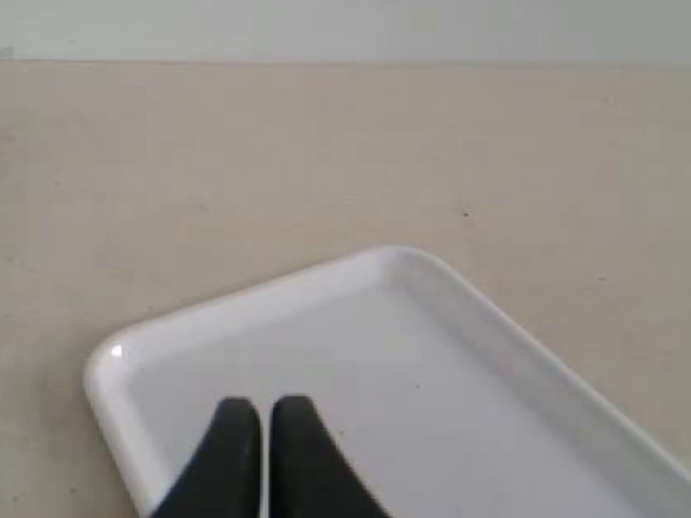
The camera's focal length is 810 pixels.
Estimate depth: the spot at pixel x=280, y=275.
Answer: Approximately 43.5cm.
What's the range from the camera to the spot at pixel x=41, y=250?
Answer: Approximately 43.9cm.
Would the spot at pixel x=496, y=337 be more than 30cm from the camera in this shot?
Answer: Yep.
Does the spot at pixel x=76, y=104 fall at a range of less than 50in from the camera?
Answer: Yep.
